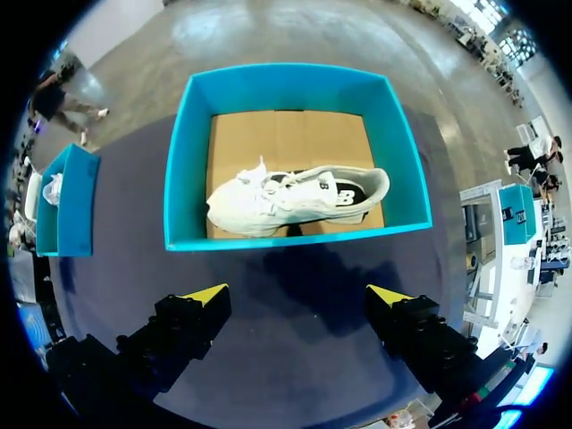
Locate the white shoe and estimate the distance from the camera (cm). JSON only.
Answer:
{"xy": [294, 199], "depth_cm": 24.7}

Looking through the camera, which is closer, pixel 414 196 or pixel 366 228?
pixel 414 196

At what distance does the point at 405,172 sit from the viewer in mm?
277

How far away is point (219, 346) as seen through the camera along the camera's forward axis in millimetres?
301

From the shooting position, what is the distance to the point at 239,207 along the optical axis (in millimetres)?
267

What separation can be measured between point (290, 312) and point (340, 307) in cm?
10.1

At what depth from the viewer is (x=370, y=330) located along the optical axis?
34.0cm

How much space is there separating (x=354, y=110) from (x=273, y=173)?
0.914ft

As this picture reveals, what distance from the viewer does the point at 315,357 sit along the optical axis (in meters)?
0.320

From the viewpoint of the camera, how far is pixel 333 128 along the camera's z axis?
37.7cm

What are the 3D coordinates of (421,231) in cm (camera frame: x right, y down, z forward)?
(29.3, 2.9, 38.0)

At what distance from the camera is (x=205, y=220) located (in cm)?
32.6

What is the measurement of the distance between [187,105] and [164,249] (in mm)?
279

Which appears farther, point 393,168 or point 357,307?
point 357,307

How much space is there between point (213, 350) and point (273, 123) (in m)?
0.504

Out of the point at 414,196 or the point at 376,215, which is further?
the point at 376,215

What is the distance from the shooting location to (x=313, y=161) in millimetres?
361

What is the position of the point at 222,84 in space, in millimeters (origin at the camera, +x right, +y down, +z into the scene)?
(-141, -250, 260)
